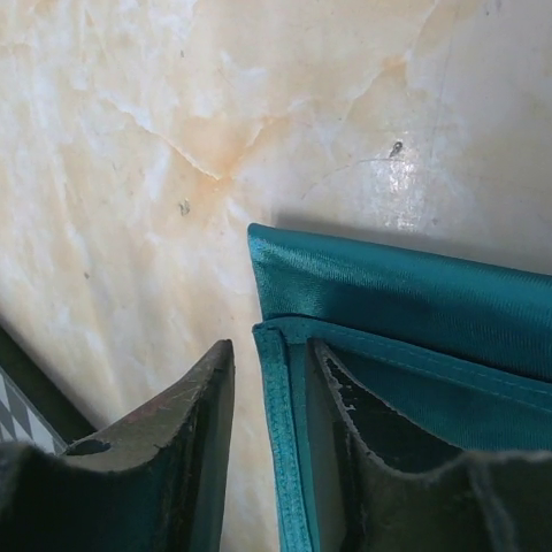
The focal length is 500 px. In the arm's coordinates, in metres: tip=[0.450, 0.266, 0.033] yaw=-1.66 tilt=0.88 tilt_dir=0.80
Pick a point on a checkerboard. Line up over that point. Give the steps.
Checkerboard: at (9, 413)
Going straight down, the gripper lands at: (274, 345)
Error right in the image ≈ -0.268 m
Error up in the image ≈ -0.156 m
Image right, in the arm's axes = (cos(yaw), sin(yaw)) = (cos(-1.66), sin(-1.66)) = (-0.089, -0.996)
Image up, in the arm's axes = (-sin(yaw), cos(yaw)) = (0.996, -0.089)
Move = error right × image right + error up × image up = -0.268 × (-0.089, -0.996) + (-0.156) × (0.996, -0.089) = (-0.132, 0.281) m
New position = tip + move = (0.450, 0.266) + (-0.132, 0.281) = (0.318, 0.547) m
Distance to move = √((-0.132)² + 0.281²) = 0.310 m
Lined up before the move (within 0.02 m)? 0.310 ≥ 0.02, so no
